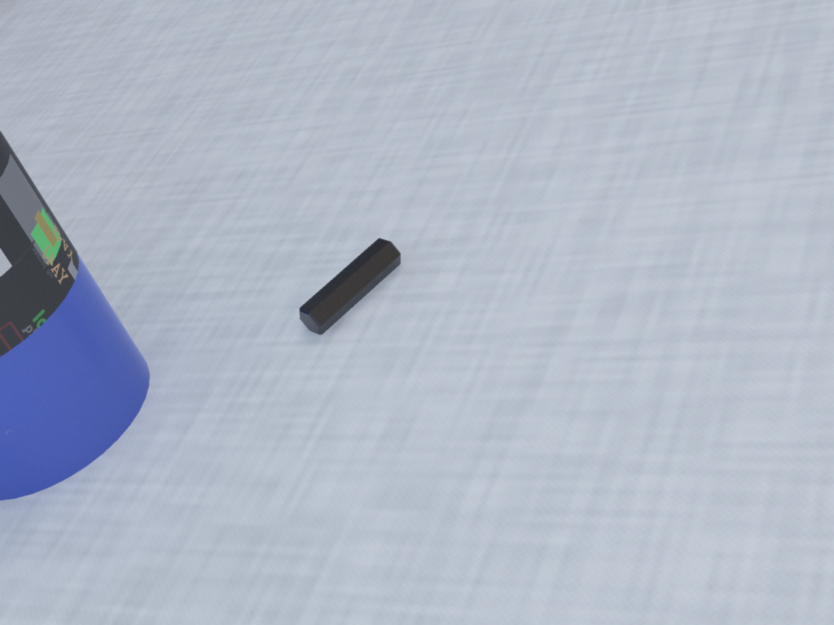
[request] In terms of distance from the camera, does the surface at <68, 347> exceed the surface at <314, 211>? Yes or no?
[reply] no
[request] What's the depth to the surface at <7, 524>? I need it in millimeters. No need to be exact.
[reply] About 348 millimeters from the camera.
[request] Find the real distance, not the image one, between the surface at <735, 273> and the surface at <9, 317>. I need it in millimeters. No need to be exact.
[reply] Looks like 172 millimeters.
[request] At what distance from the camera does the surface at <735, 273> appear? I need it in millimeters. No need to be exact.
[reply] The depth is 322 millimeters.
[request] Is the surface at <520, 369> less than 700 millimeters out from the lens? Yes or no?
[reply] yes
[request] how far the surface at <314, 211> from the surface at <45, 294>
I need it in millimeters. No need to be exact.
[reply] Around 101 millimeters.
